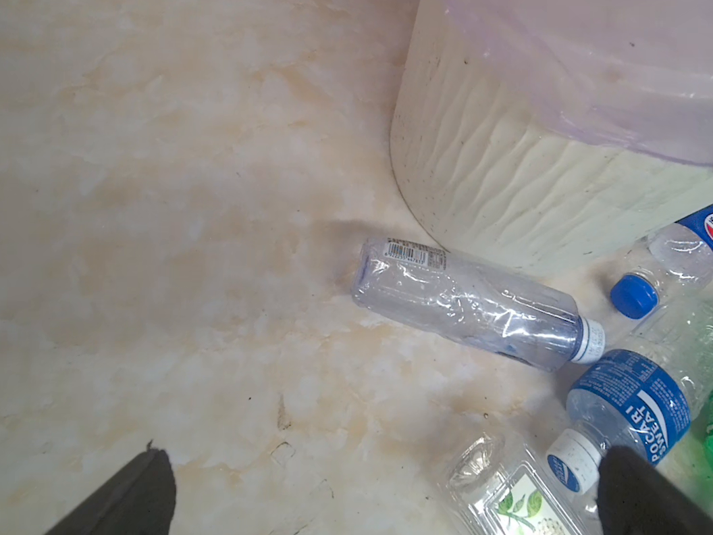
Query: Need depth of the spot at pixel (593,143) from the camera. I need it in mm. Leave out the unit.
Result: 184
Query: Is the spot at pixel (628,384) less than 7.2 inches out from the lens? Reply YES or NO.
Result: NO
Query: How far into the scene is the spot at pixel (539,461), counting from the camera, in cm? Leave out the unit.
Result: 26.9
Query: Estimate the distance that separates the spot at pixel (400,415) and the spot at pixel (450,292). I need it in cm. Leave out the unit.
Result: 9.0
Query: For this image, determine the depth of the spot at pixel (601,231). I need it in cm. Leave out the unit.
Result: 26.2
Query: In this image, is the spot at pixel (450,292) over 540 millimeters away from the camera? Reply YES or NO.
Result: NO
